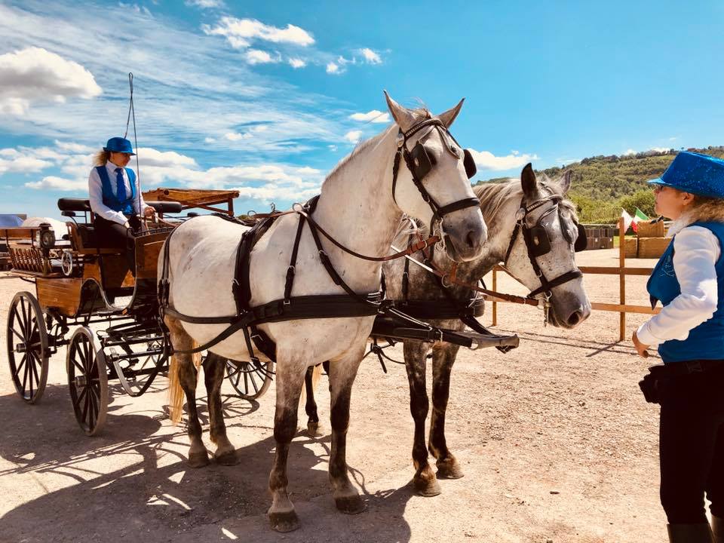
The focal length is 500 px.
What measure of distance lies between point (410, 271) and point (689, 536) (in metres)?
2.54

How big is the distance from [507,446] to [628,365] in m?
3.71

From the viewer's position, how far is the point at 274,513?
3.40 metres

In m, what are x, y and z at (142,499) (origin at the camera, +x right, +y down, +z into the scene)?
(-1.71, 1.78, 3.91)

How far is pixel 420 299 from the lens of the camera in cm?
409

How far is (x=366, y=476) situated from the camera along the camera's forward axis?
432 cm

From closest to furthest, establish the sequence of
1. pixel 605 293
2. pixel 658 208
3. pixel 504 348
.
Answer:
pixel 658 208
pixel 504 348
pixel 605 293

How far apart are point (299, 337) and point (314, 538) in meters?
1.34

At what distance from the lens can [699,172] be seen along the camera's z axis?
215cm

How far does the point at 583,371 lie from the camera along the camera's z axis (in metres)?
7.23

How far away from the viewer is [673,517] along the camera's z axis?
7.04ft

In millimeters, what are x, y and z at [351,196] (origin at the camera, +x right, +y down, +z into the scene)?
(-67, -493, 3287)

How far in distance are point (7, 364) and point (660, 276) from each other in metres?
9.74

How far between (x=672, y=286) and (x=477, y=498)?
237cm

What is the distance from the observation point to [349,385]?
3719 millimetres

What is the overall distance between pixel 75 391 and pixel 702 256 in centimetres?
578

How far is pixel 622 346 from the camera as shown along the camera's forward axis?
28.6 feet

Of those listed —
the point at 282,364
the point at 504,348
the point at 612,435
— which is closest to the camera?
the point at 282,364

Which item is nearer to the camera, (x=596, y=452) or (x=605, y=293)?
(x=596, y=452)

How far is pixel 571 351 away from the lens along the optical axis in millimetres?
8492

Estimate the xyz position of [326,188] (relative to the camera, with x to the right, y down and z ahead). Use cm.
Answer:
(-24, -58, 347)

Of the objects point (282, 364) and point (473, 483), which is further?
point (473, 483)

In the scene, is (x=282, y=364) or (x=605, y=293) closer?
(x=282, y=364)
